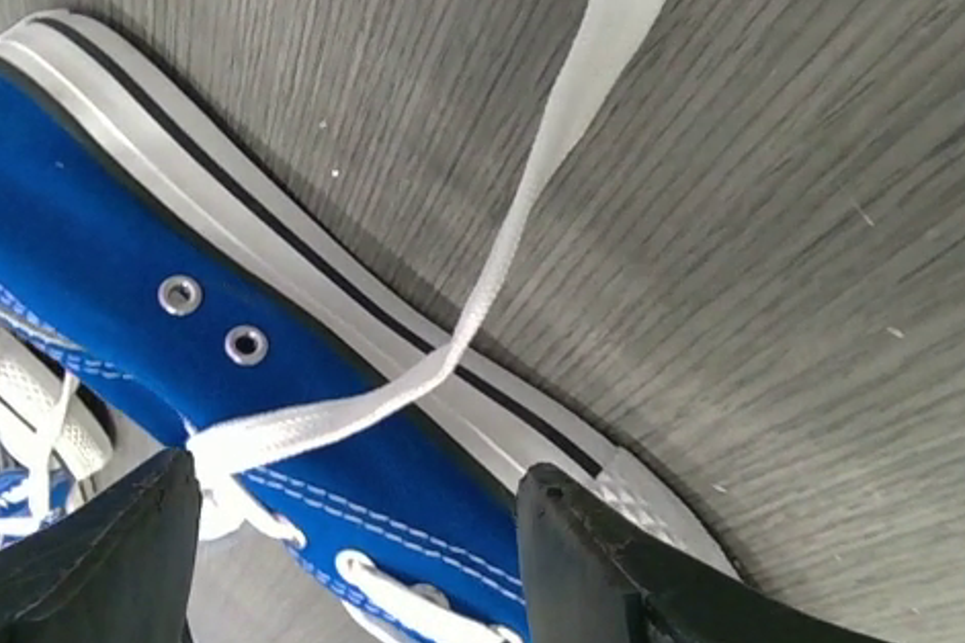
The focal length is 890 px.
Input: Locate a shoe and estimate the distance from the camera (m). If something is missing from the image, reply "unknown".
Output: (33, 244), 0.182 m
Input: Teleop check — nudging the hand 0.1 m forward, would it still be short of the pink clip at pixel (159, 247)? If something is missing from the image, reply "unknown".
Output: unknown
